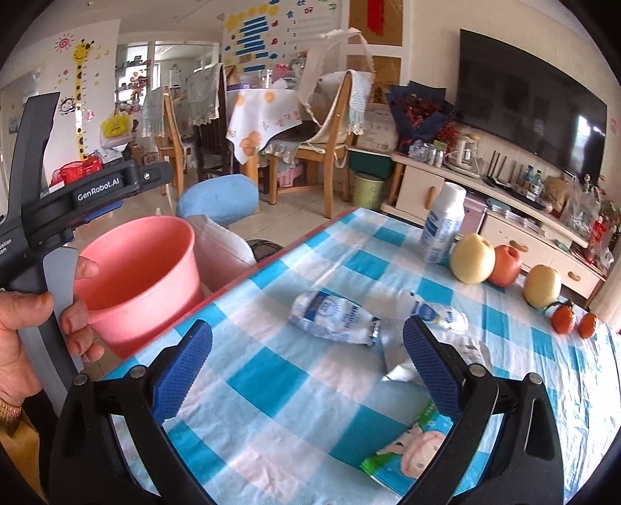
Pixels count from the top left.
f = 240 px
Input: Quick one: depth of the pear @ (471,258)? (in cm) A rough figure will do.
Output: 30
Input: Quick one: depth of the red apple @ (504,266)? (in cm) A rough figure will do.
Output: 30
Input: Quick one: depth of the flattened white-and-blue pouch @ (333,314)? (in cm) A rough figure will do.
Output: 24
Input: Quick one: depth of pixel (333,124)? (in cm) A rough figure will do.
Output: 115
